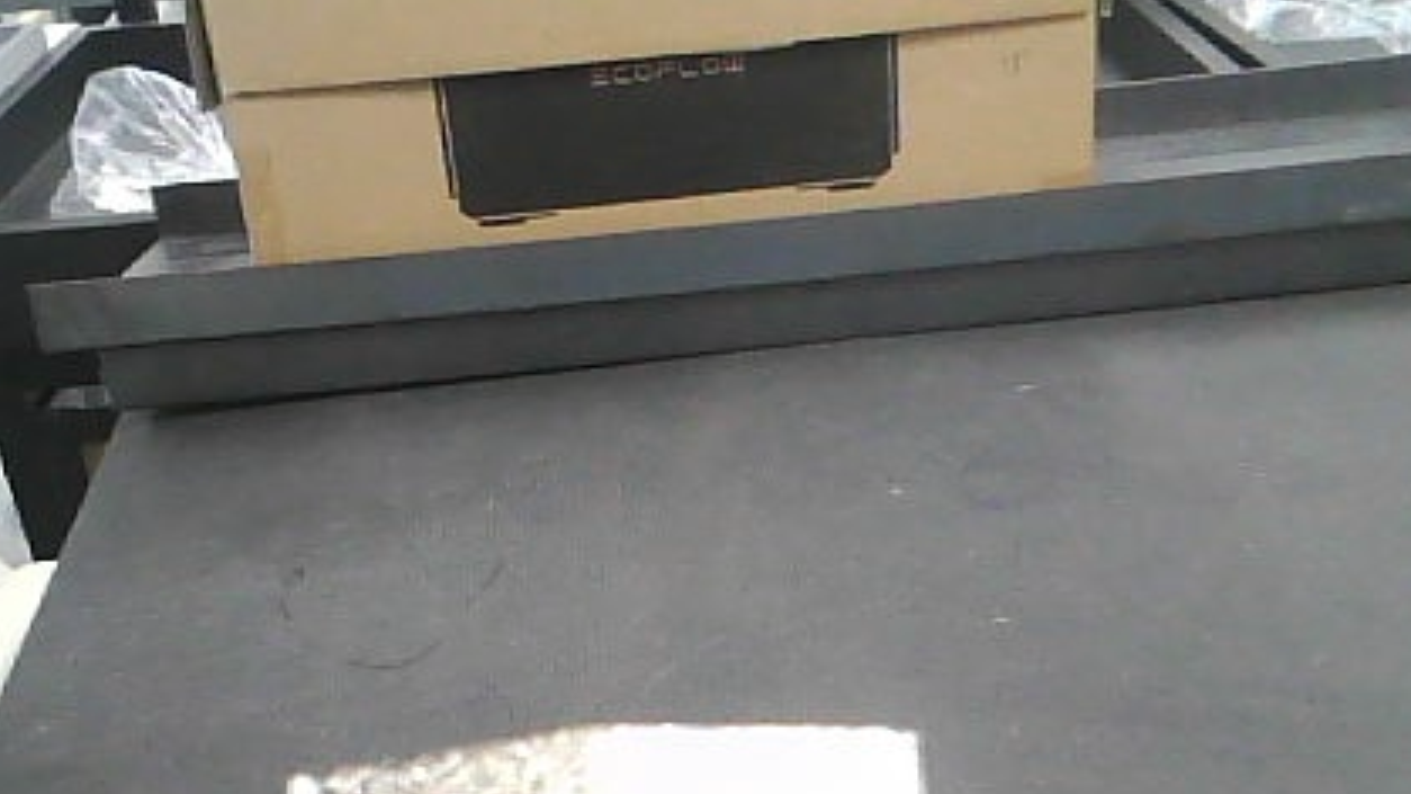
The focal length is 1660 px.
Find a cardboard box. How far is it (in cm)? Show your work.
Location: (491, 38)
Edges: (204, 47), (1092, 47)
Span in pixels = 1092 − 204 = 888 px
Real span ≈ 45.8 cm
Depth = focal length × real span ÷ span in pixels = 1660 × 45.8 ÷ 888 = 85.6 cm
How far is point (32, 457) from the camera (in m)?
1.326
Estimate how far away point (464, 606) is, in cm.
73.7
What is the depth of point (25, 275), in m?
1.230
